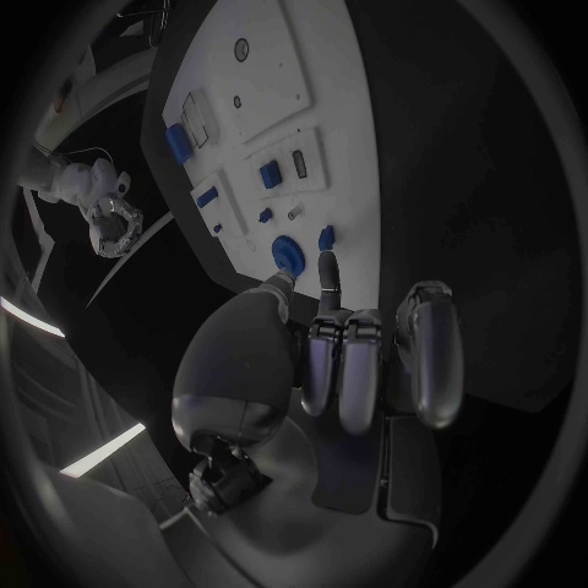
For pixel x=363, y=279 versus pixel x=308, y=131, closer to the camera is pixel x=308, y=131.
Relative to the camera, pixel x=363, y=229 sits at a depth of 15.7cm.
Seen from the camera, pixel x=299, y=275 lies at a depth of 24.9cm.
The depth at pixel x=311, y=175 is 14.6cm.
Pixel x=321, y=203 lies at roughly 16.8cm from the camera.
By my estimate, pixel x=174, y=347 is 106.3cm from the camera.
Taking depth into account, pixel x=311, y=175 and pixel x=299, y=275 are 12.4cm apart.
